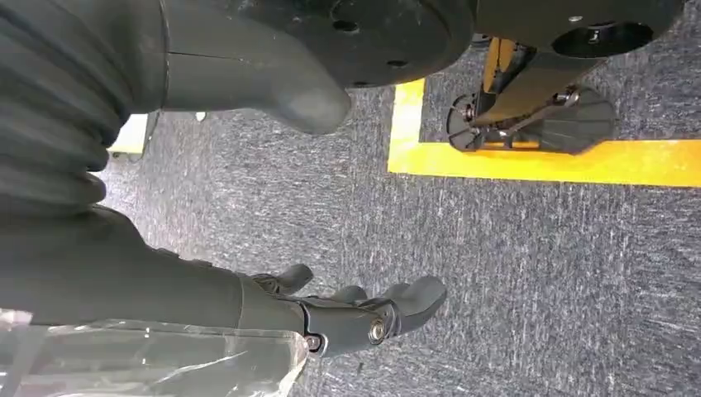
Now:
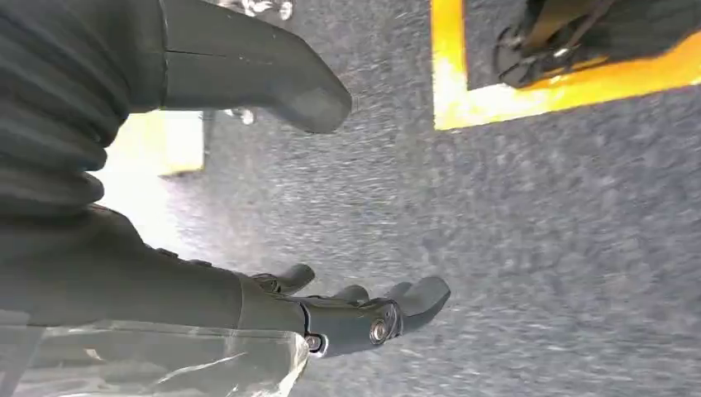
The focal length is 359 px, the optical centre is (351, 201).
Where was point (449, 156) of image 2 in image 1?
[395, 198]
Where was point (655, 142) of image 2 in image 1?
[565, 225]
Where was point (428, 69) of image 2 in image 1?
[388, 113]
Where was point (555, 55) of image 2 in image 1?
[499, 132]
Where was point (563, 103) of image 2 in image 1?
[499, 174]
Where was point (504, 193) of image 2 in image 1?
[438, 242]
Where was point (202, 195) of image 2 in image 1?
[138, 181]
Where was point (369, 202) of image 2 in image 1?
[312, 225]
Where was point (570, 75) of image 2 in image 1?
[508, 152]
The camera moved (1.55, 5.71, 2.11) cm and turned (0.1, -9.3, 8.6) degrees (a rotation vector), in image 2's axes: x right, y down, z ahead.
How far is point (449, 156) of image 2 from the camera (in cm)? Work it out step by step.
Same point in image 1: (395, 198)
Lens distortion: small
With the camera's turn undone = (395, 198) rotated by (-0.1, 9.3, -8.6) degrees = (455, 187)
Parallax in y = 187 − 156 = 31 px
Pixels from centre = 187 − 201 = -14 px
Depth = (focal length × move down − pixels from centre × move ahead) / parallax = (359 × 5.71 − (-14) × 2.11) / 31 = (2049.89 − (-29.54)) / 31 = 2079.43 / 31 = 67.1 cm
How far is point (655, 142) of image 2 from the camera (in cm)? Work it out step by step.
Same point in image 1: (565, 225)
Lens distortion: small
With the camera's turn undone = (565, 225) rotated by (-0.1, 9.3, -8.6) degrees = (655, 188)
Parallax in y = 188 − 142 = 46 px
Pixels from centre = 188 − 201 = -13 px
Depth = (focal length × move down − pixels from centre × move ahead) / parallax = (359 × 5.71 − (-13) × 2.11) / 46 = (2049.89 − (-27.43)) / 46 = 2077.32 / 46 = 45.2 cm
